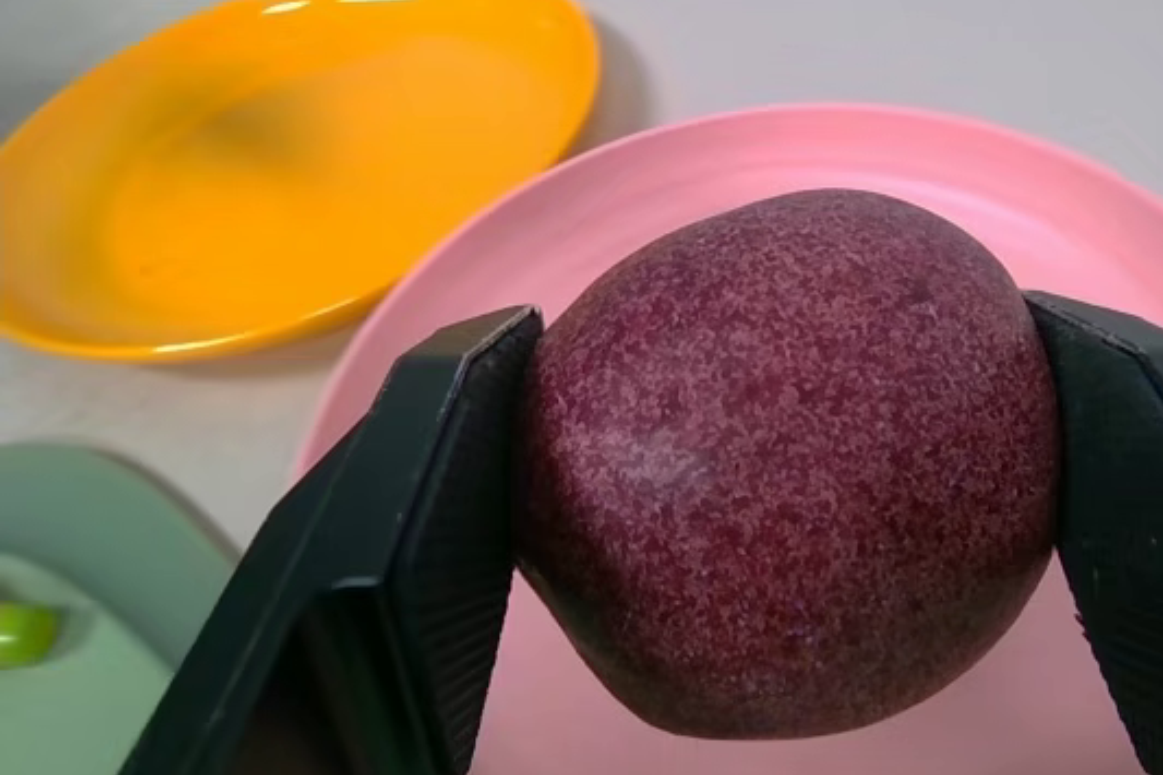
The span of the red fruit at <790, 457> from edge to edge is 50 millimetres.
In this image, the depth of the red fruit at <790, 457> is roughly 74 millimetres.
